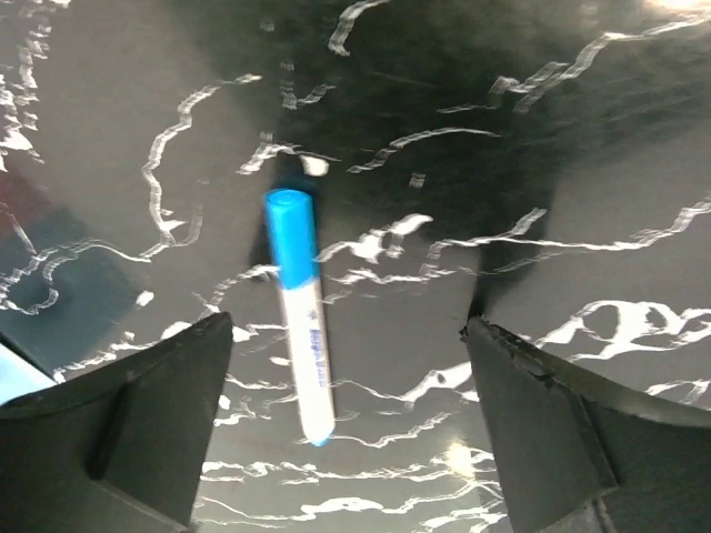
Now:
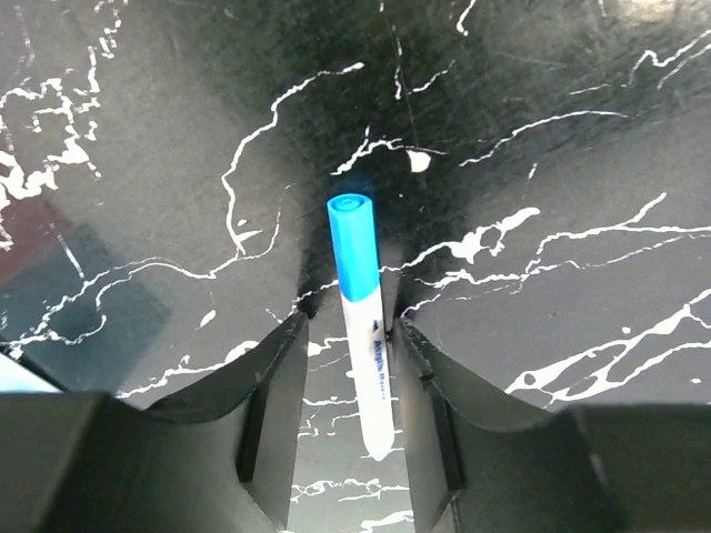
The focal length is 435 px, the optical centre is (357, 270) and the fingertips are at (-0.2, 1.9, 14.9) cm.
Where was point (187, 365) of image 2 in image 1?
[131, 341]
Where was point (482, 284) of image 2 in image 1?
[388, 284]
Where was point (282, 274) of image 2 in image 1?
[207, 263]
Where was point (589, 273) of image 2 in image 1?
[483, 280]
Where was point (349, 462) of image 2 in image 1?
[286, 446]
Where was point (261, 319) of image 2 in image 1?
[192, 303]
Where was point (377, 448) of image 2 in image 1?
[314, 434]
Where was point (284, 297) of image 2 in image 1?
[211, 283]
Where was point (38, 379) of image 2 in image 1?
[3, 346]
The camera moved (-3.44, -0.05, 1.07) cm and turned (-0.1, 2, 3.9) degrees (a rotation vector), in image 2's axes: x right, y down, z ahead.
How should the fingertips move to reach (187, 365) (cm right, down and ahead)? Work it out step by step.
Same point in image 1: (131, 341)
Lens distortion: small
Without the rotation = (131, 341) rotated by (0.1, -2, -3.9) degrees = (117, 358)
Disparity in x = 117 - 187 = -70 px
Pixels from centre = 117 - 357 = -240 px
Depth = (focal length × move right - pixels from centre × move ahead) / disparity = (435 × (-3.44) - (-240) × 1.07) / (-70) = (-1496.4 - (-256.8)) / (-70) = -1239.6 / (-70) = 17.7 cm
Right of the camera = (x - centre x) × depth / focal length = (187 - 357) × 17.7 / 435 = -6.9 cm
Down from the camera = (y - centre y) × depth / focal length = (365 - 270) × 17.7 / 435 = 3.9 cm
From the fingertips = (right, down, depth) - fingertips = (-6.9, 3.9, 17.7) - (-0.2, 1.9, 14.9) = (-6.7, 2.0, 2.8) cm
Would closing now pinch that exact spot? no
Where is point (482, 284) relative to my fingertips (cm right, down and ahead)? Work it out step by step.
Same point in image 1: (388, 284)
Lens distortion: small
Without the rotation = (388, 284) rotated by (0.1, -2, -3.9) degrees = (374, 282)
Disparity in x = 374 - 482 = -108 px
Pixels from centre = 374 - 357 = 17 px
Depth = (focal length × move right - pixels from centre × move ahead) / disparity = (435 × (-3.44) - 17 × 1.07) / (-108) = (-1496.4 - 18.19) / (-108) = -1514.59 / (-108) = 14.0 cm
Right of the camera = (x - centre x) × depth / focal length = (482 - 357) × 14.0 / 435 = 4.0 cm
Down from the camera = (y - centre y) × depth / focal length = (284 - 270) × 14.0 / 435 = 0.5 cm
From the fingertips = (right, down, depth) - fingertips = (4.0, 0.5, 14.0) - (-0.2, 1.9, 14.9) = (4.2, -1.4, -0.9) cm
Would closing now pinch that exact spot? maybe
